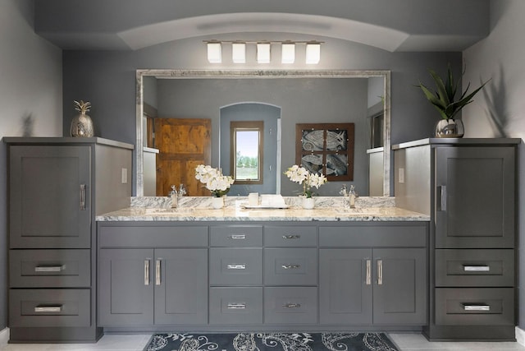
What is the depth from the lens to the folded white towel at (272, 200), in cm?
286.1
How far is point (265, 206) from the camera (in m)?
2.85
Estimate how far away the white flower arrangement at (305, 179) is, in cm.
292.0
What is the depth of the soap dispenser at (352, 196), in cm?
288.4
